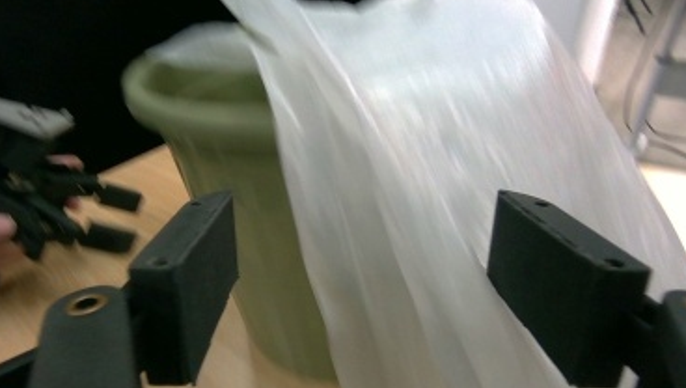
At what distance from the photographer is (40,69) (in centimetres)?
73.5

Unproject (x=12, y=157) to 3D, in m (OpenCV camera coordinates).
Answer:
(-0.257, -0.028, 0.303)

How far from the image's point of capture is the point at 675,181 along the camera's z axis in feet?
1.46

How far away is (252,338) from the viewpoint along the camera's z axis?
29.0 cm

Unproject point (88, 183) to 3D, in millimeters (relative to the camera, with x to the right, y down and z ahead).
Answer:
(-246, -10, 380)

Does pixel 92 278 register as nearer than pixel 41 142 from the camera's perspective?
No

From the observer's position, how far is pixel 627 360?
7.0 cm

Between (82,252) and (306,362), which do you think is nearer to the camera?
(306,362)

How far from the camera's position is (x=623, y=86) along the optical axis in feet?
7.47

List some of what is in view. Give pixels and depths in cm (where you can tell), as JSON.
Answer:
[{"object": "bag", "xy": [418, 155]}, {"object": "bucket", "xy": [213, 129], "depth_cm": 15.2}]

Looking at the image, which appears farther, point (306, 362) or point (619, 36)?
point (619, 36)

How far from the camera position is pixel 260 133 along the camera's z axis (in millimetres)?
148

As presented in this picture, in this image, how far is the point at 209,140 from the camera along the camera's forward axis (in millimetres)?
158

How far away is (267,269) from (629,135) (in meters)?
2.07

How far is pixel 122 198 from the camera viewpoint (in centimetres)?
39.8

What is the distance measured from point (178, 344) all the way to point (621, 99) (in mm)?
2581

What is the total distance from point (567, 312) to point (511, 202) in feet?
0.09

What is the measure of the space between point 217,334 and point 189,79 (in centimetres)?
18.9
